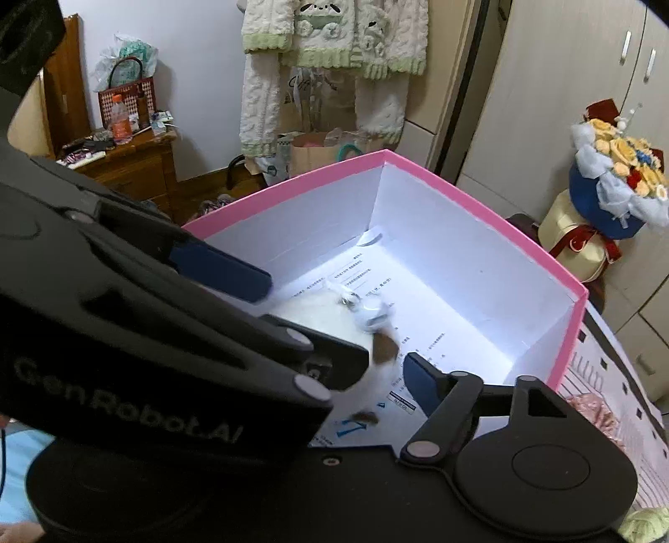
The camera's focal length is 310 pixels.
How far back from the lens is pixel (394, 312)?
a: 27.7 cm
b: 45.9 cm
a: 27.7 cm
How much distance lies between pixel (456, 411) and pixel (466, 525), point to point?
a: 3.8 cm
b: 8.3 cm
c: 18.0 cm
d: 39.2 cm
a: 3.8 cm
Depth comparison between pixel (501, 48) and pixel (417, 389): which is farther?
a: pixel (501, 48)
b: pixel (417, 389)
a: pixel (501, 48)
